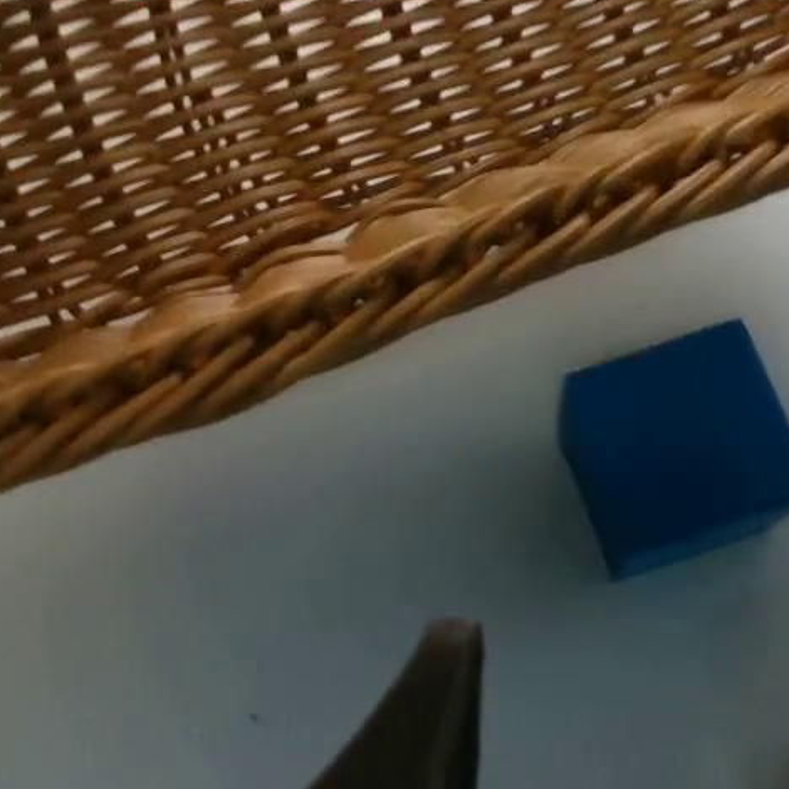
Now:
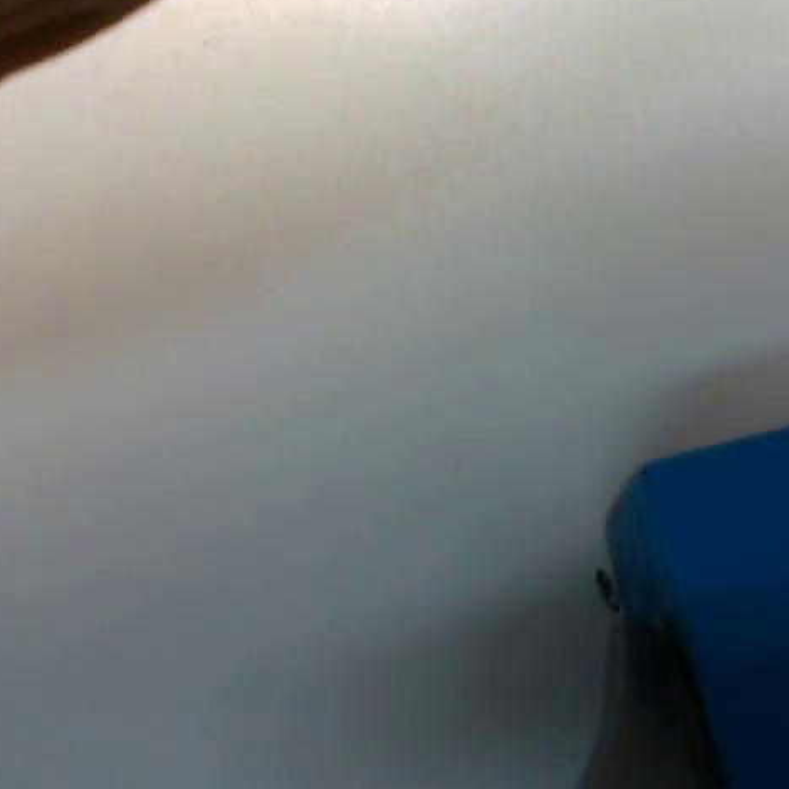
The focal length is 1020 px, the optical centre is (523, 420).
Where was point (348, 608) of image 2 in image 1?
[433, 481]
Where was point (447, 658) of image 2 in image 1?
[487, 507]
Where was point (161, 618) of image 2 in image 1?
[331, 486]
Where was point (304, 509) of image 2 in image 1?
[408, 429]
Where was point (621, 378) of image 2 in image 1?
[581, 360]
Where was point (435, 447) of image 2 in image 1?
[479, 396]
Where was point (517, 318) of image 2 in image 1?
[524, 326]
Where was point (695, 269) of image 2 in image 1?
[622, 301]
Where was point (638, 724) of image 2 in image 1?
on the gripper
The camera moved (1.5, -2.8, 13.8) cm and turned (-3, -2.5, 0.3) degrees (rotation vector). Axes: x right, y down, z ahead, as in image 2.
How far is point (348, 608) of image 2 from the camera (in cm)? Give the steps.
Same point in image 1: (433, 481)
Lens distortion: small
Without the rotation = (433, 481) rotated by (3, 2.5, -0.3) degrees = (478, 428)
Shift in y = 428 - 608 = -180 px
Pixels from centre = 428 - 420 = 8 px
Depth = (focal length × move down - pixels from centre × move ahead) / shift = (1020 × (-2.8) - 8 × 13.8) / (-180) = (-2856 - 110.4) / (-180) = -2966.4 / (-180) = 16.5 cm
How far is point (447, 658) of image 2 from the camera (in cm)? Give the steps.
Same point in image 1: (487, 507)
Lens distortion: small
Without the rotation = (487, 507) rotated by (3, 2.5, -0.3) degrees = (532, 453)
Shift in y = 453 - 658 = -205 px
Pixels from centre = 453 - 420 = 33 px
Depth = (focal length × move down - pixels from centre × move ahead) / shift = (1020 × (-2.8) - 33 × 13.8) / (-205) = (-2856 - 455.4) / (-205) = -3311.4 / (-205) = 16.2 cm
